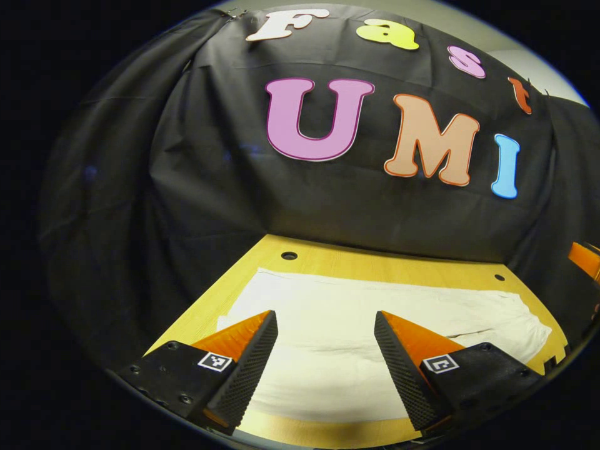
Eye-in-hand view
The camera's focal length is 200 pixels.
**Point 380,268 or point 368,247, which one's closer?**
point 380,268

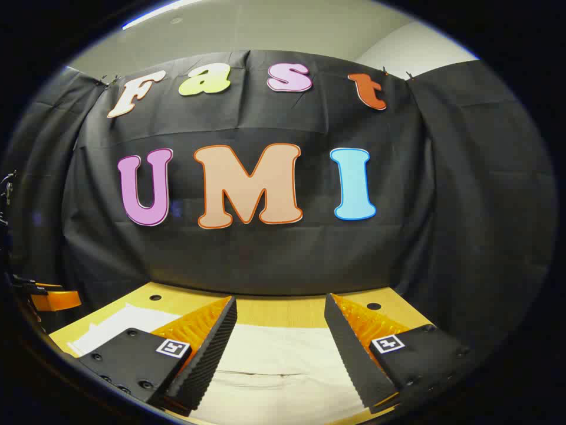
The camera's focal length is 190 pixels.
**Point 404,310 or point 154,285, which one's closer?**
point 404,310

